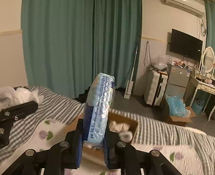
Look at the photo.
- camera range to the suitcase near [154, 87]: 172.8 cm
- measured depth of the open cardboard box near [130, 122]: 42.8 cm
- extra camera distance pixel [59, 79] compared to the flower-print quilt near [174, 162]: 96.6 cm
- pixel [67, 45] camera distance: 131.3 cm
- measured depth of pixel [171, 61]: 171.2 cm
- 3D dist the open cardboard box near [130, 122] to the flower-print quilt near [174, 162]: 27.7 cm
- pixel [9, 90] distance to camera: 12.3 cm
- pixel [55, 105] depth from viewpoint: 59.4 cm
